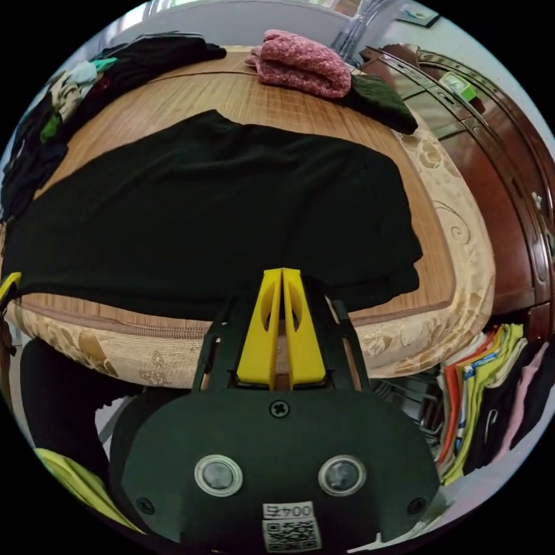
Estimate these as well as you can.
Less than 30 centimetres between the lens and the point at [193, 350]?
yes
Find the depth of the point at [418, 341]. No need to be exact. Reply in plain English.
The point at [418, 341] lies at roughly 24 centimetres from the camera.
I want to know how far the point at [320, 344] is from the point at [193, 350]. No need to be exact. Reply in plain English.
Between the point at [320, 344] and the point at [193, 350], the distance is 15 centimetres.
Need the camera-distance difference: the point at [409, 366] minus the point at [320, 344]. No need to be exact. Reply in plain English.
From the viewpoint, the point at [409, 366] is farther than the point at [320, 344] by approximately 22 centimetres.
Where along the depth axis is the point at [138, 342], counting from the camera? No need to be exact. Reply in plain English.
The camera's distance to the point at [138, 342] comes out to 15 centimetres.
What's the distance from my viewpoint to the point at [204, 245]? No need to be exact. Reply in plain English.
The scene depth at the point at [204, 245] is 19 centimetres.
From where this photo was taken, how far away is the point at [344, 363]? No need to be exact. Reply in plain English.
The camera sees the point at [344, 363] at a depth of 6 centimetres.
